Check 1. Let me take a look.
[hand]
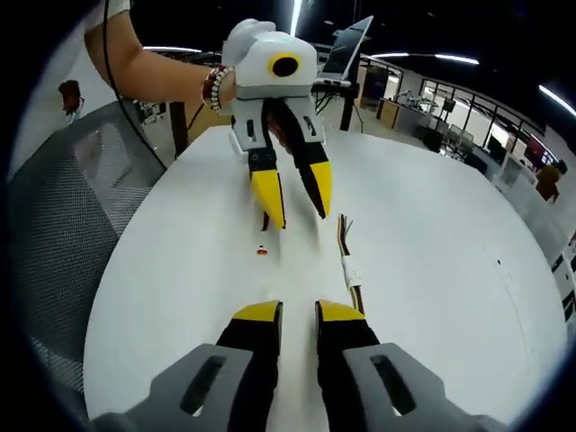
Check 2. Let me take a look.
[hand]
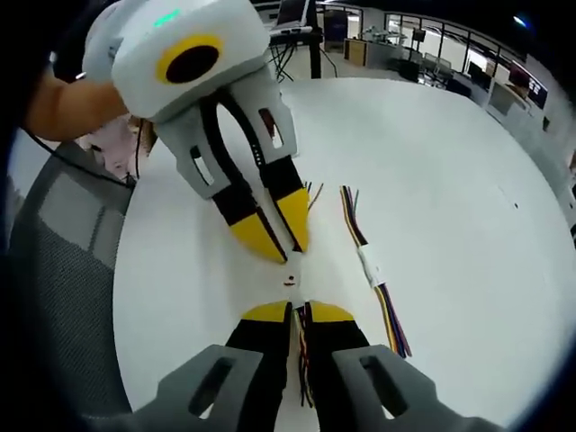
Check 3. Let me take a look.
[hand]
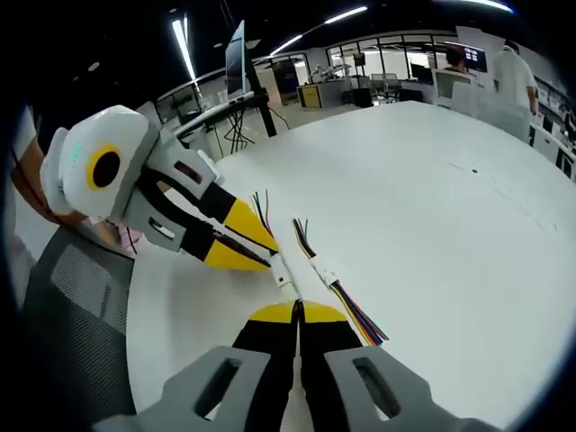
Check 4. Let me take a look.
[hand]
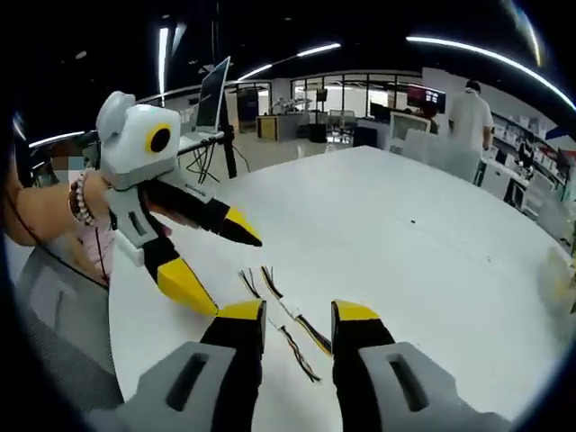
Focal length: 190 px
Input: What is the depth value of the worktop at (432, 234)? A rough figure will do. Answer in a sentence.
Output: Its depth is about 32cm.
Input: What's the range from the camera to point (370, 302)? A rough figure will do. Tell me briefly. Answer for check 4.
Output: Depth: 22cm.
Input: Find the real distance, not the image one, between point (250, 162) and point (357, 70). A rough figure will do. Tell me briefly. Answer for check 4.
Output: Close to 417cm.
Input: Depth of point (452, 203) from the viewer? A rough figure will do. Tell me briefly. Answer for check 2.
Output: 16cm from the camera.
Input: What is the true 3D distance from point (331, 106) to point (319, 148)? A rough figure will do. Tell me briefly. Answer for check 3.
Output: Roughly 423cm in a straight line.
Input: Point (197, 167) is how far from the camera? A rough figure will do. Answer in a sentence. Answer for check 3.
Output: I'd say 12cm.
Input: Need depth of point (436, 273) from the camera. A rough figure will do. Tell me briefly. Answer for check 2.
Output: Estimated at 13cm.
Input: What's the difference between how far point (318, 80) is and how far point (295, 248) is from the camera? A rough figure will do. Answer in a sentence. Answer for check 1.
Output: Point (318, 80) is farther by 22cm.
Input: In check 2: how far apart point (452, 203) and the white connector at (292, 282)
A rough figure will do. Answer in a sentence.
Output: They're about 20cm apart.
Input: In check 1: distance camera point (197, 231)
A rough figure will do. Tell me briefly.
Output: Around 19cm.
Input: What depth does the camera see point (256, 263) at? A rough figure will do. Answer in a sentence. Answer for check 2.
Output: That's 15cm.
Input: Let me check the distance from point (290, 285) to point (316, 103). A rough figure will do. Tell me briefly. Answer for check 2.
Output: Straight line: 32cm.
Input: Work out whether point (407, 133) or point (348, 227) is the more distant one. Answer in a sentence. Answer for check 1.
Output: Point (407, 133) is the more distant one.
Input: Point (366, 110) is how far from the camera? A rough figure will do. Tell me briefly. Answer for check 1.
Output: Estimated at 442cm.
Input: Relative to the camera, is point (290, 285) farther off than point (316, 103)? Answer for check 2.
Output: No
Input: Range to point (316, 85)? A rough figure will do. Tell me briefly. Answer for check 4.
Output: Depth: 475cm.
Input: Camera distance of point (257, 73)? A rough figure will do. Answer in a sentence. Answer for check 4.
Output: Its depth is about 451cm.
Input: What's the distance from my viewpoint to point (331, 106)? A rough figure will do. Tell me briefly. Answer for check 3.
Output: Close to 375cm.
